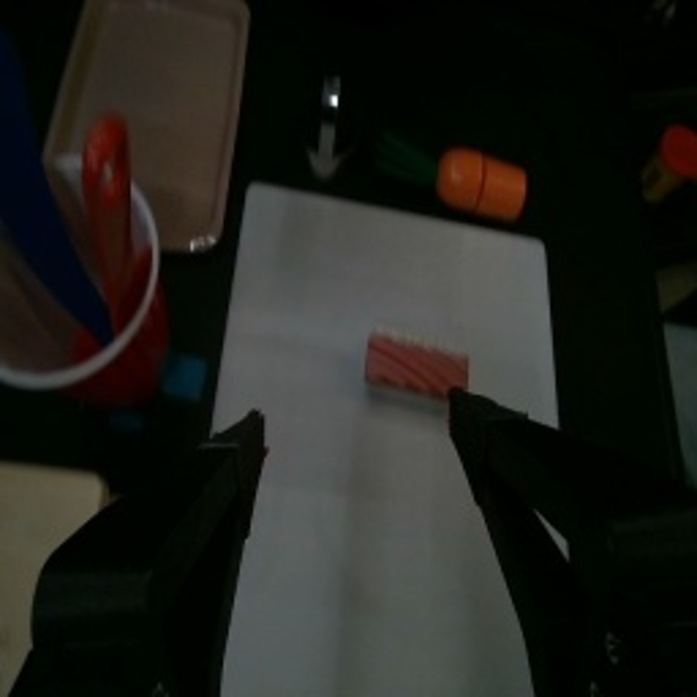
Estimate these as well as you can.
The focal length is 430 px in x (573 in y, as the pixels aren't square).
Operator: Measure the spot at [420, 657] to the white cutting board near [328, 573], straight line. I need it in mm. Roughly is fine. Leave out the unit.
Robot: 76
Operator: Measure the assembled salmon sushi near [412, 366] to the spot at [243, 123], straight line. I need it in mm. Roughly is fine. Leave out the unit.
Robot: 214
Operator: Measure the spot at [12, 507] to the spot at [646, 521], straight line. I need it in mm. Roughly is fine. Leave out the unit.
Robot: 310
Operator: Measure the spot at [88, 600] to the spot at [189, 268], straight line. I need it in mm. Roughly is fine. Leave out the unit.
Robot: 284
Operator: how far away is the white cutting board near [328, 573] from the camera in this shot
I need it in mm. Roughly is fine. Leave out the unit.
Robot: 294
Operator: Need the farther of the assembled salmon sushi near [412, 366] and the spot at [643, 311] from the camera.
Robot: spot at [643, 311]
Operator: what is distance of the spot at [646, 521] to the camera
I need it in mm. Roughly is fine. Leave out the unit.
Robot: 73
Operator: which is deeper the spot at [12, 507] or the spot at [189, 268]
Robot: spot at [189, 268]
